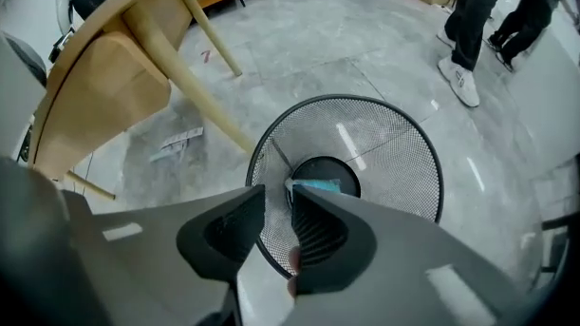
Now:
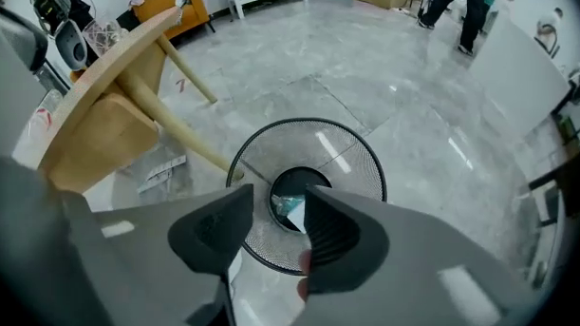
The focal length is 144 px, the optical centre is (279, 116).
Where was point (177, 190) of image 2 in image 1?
[189, 163]
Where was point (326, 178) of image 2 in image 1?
[354, 173]
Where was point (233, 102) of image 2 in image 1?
[260, 77]
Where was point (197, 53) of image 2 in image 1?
[225, 25]
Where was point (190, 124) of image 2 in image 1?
[211, 95]
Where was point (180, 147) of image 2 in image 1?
[199, 118]
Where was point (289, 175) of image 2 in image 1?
[313, 164]
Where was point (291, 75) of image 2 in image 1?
[326, 56]
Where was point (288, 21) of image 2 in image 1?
[323, 1]
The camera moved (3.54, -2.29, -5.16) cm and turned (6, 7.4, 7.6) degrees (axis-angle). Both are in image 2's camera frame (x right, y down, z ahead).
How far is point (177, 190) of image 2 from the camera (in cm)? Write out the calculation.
In image 1: (189, 163)
Lens distortion: too large to triangulate
Depth ≈ 45.0 cm
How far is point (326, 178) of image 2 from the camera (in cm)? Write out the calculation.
In image 1: (354, 173)
Lens distortion: too large to triangulate
Depth ≈ 41.3 cm
